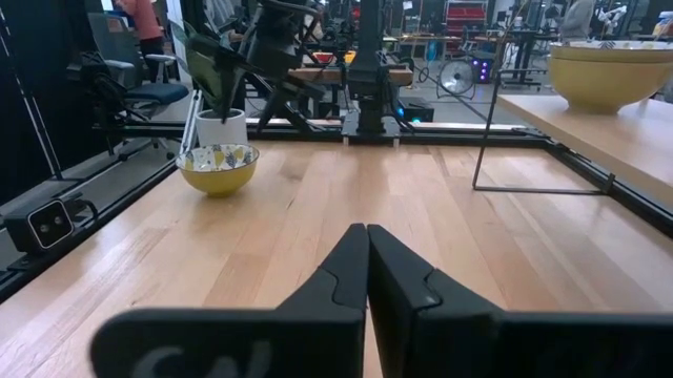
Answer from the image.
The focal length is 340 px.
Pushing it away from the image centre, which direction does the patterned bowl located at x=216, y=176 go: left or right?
left
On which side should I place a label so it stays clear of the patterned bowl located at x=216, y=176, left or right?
right
